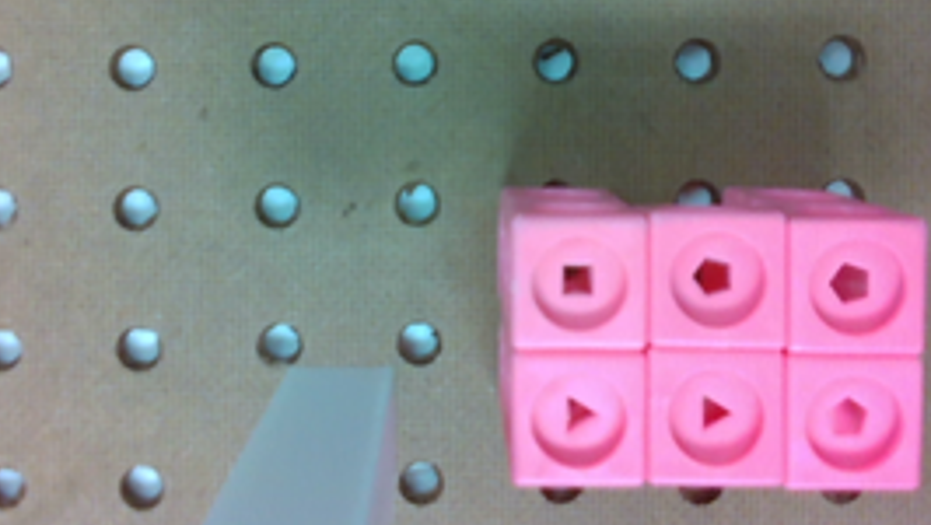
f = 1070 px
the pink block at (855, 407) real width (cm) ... 1.9
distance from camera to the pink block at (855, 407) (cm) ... 15.8
